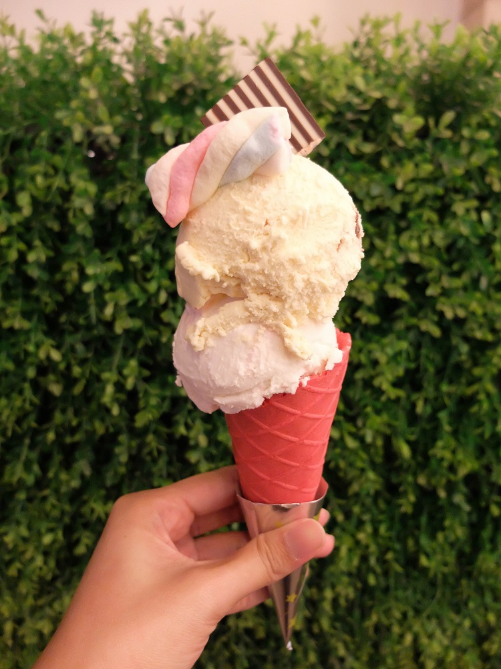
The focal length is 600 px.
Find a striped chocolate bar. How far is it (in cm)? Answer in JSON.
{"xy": [269, 96], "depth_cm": 24.2}
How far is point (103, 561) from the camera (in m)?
0.246
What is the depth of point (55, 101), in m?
0.331
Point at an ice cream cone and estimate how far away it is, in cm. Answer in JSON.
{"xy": [287, 437], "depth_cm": 24.4}
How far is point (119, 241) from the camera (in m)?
0.334
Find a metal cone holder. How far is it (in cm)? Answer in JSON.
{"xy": [298, 577], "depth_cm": 27.6}
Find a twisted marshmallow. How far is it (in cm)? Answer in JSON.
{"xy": [220, 160], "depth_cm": 21.3}
